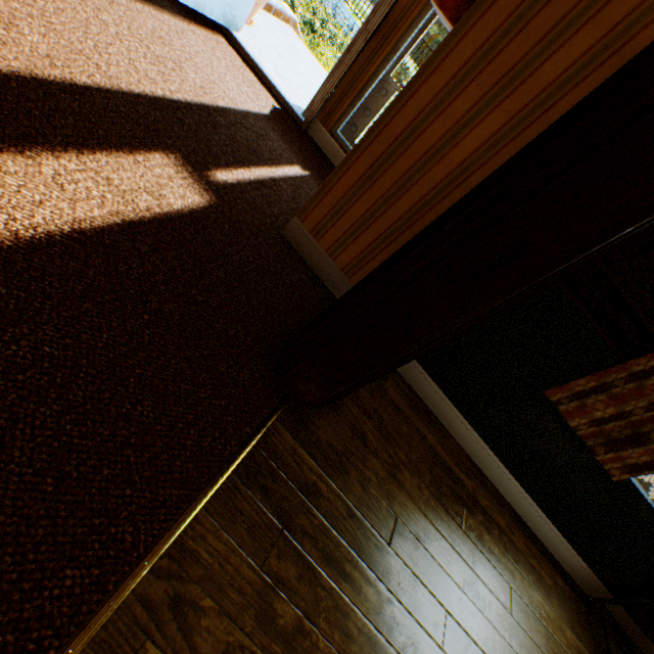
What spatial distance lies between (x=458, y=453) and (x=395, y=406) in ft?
2.16

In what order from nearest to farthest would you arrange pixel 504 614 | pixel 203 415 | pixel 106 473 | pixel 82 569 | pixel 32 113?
pixel 82 569
pixel 106 473
pixel 203 415
pixel 32 113
pixel 504 614

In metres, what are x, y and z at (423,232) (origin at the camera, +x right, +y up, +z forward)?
(0.34, 0.34, 1.16)

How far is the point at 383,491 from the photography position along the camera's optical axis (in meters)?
1.71

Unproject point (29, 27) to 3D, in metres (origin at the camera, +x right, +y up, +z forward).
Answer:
(-1.55, 1.56, 1.70)

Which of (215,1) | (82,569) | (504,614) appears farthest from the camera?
(215,1)

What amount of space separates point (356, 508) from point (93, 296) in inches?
56.7

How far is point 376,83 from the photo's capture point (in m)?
3.18

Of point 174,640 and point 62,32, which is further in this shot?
point 62,32

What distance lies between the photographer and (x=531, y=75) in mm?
1414

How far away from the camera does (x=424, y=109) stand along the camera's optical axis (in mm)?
1630

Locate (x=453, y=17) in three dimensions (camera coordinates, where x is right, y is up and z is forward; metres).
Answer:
(0.62, 1.52, 1.61)

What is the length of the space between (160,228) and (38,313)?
2.27 feet

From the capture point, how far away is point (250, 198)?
2238 mm

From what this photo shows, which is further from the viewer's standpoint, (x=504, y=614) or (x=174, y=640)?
(x=504, y=614)

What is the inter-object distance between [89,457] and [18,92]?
1.66m

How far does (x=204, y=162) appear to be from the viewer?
2.10 m

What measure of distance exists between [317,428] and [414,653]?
3.25 ft

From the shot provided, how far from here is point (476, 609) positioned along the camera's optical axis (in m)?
1.72

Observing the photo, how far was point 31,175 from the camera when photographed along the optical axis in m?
1.32

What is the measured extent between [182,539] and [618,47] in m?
2.40

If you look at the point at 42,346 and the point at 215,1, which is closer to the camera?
the point at 42,346

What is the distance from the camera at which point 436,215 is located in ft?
5.96
